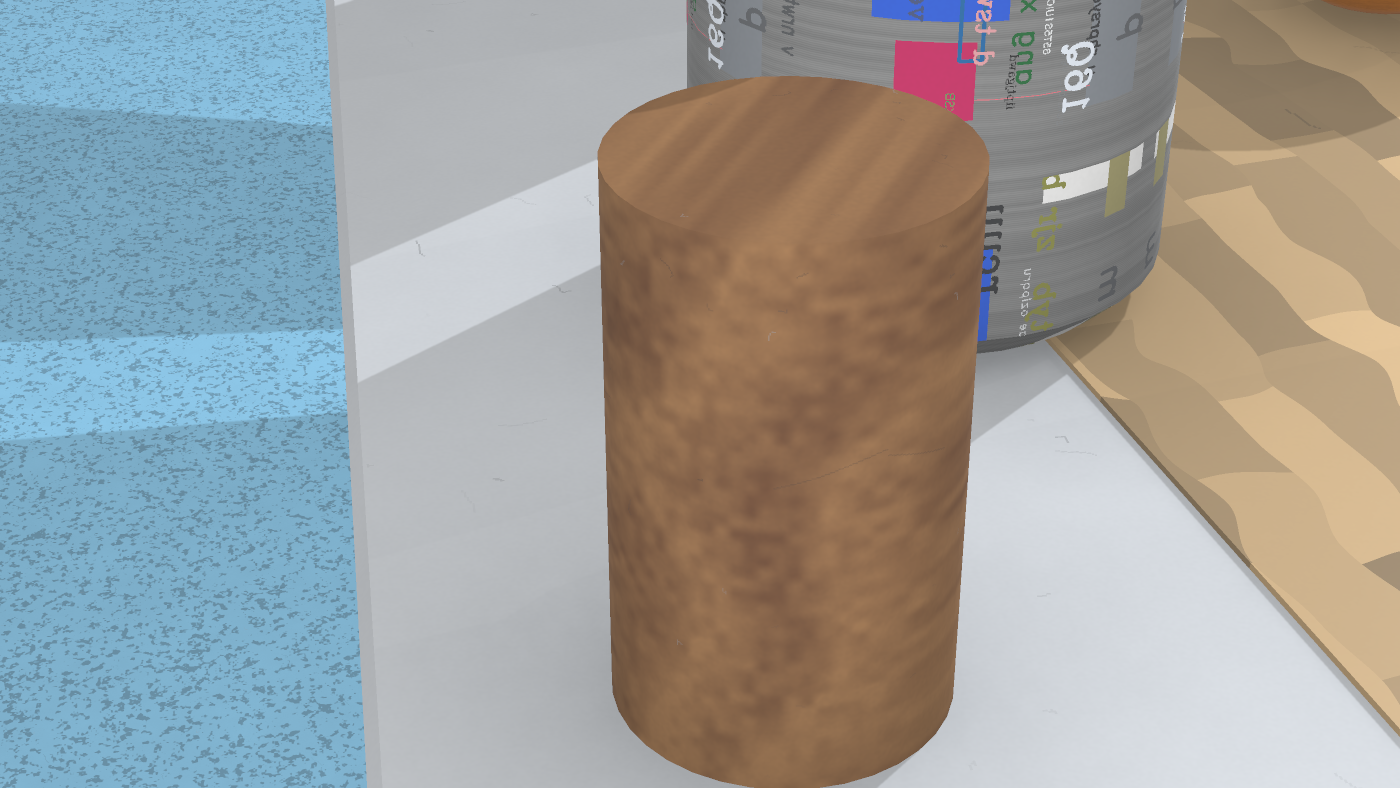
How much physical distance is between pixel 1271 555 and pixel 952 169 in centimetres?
9.8

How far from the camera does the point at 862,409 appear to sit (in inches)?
10.44

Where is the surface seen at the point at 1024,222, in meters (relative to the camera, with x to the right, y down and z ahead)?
(0.051, -0.027, 0.366)

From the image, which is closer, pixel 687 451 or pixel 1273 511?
pixel 687 451

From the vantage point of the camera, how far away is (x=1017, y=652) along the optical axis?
31.7cm

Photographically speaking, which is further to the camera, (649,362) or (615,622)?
(615,622)

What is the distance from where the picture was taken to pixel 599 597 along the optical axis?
1.076ft

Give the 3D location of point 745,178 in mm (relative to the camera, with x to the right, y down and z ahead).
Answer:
(5, -25, 267)

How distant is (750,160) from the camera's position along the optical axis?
0.271m

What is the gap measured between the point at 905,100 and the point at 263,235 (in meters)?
1.762

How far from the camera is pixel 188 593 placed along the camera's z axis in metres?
1.549

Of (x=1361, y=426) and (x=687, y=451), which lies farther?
(x=1361, y=426)

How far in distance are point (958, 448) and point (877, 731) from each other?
3.8cm

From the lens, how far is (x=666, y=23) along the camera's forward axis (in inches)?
20.14

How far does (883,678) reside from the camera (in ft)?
0.943

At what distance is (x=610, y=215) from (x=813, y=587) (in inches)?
1.99

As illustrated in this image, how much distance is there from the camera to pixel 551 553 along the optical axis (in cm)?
33.7
